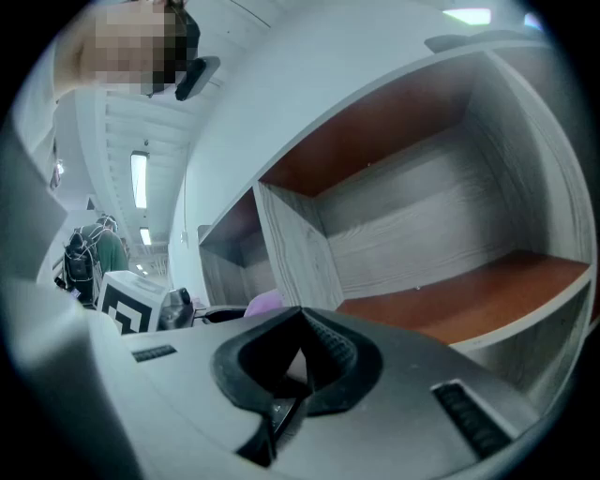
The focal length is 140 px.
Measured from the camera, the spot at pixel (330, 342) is 2.7 in away.
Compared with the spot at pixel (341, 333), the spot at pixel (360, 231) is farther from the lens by 6.2 in.
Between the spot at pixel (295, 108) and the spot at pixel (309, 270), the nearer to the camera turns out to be the spot at pixel (309, 270).
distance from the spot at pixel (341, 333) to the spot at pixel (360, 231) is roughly 7.4 in
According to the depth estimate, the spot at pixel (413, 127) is 4.8 in from the camera.
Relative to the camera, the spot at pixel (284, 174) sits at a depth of 7.0 in.
